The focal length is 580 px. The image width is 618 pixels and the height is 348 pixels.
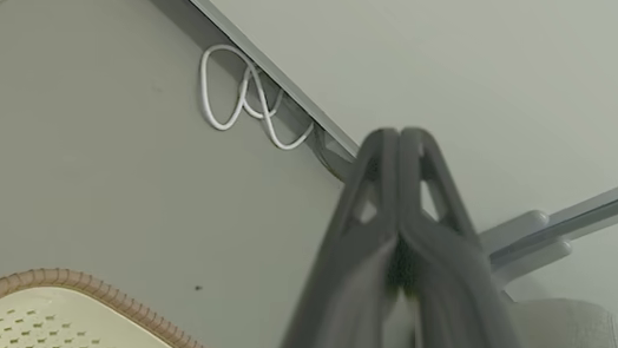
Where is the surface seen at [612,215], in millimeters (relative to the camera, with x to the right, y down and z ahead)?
(487, 70, 875)

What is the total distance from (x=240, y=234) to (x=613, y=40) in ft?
1.769

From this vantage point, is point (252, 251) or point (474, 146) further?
point (474, 146)

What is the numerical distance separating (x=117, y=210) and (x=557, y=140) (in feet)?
1.914

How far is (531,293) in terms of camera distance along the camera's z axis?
3.417 feet

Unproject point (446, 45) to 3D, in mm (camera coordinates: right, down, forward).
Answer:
(182, -171, 738)

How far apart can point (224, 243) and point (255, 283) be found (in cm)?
6.3

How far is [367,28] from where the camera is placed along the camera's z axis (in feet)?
2.468

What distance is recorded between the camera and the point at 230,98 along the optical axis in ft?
2.807

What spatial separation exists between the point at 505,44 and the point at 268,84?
382mm

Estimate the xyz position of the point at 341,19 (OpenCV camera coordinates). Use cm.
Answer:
(4.2, -20.6, 75.2)

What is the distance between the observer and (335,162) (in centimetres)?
96.3

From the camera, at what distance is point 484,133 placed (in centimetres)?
82.5

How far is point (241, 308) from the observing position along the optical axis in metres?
0.721

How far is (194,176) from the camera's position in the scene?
752 millimetres

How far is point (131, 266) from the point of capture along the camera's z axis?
2.120 ft

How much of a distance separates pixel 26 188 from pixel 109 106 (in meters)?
0.141

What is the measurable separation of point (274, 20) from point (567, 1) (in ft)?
1.264

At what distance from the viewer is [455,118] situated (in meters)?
0.817
